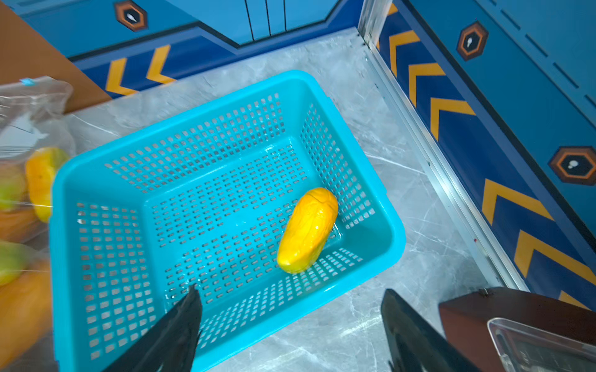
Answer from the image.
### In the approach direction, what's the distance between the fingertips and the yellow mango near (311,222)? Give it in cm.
Around 15.9 cm forward.

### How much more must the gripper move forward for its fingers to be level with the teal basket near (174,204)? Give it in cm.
Still 22.7 cm.

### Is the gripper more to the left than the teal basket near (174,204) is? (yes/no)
No

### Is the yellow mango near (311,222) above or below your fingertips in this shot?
The yellow mango near (311,222) appears above the fingertips in the shot.

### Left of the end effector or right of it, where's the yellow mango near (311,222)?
Right, I think.

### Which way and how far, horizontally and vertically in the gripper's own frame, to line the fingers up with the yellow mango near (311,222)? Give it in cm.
Move the gripper 2.4 cm right and 7.8 cm down.

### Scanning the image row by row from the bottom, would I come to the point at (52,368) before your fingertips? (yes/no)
Yes.

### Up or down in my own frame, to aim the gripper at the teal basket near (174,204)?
For pointing at the teal basket near (174,204), the required vertical shift in the tool frame is down.

